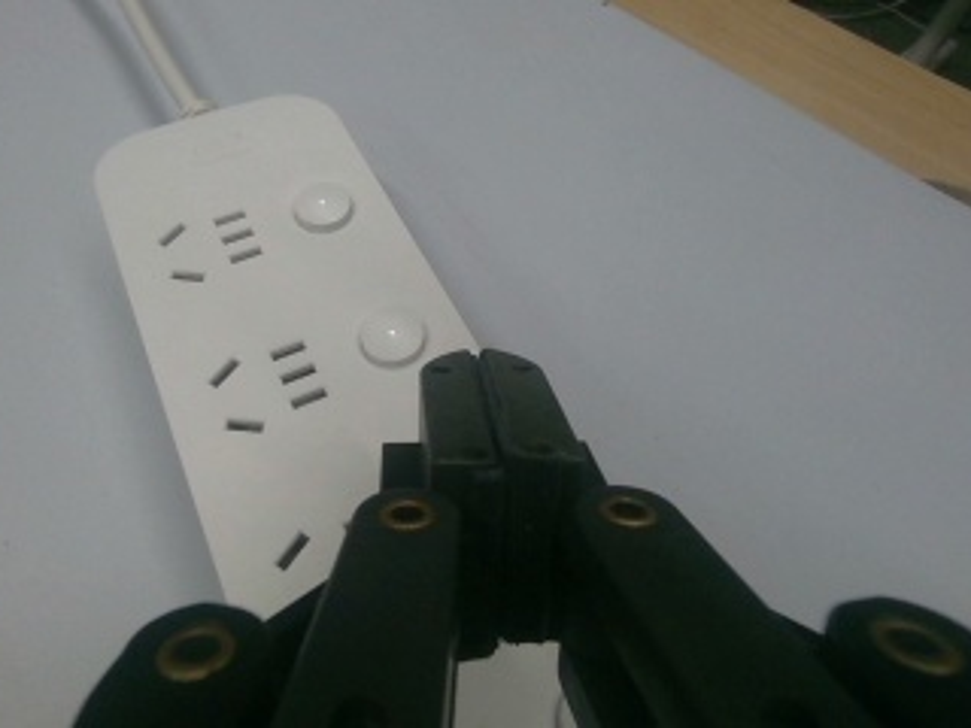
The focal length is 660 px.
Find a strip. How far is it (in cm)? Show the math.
Position in the image: (262, 332)
Edge pixels: (137, 327), (412, 239)
Size in the image = √((412 - 137)² + (327 - 239)²) = 289 px
Physical size ≈ 6.5 cm
Distance from the camera = focal length × physical size / size in the image = 660 × 6.5 / 289 = 14.8 cm
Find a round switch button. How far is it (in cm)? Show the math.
Position in the image: (392, 335)
Edge pixels: (359, 339), (423, 339)
Size in the image = 423 - 359 = 64 px
Physical size ≈ 1.4 cm
Distance from the camera = focal length × physical size / size in the image = 660 × 1.4 / 64 = 14.4 cm
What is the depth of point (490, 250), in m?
0.197
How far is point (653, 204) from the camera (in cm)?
20.9
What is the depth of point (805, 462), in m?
0.168
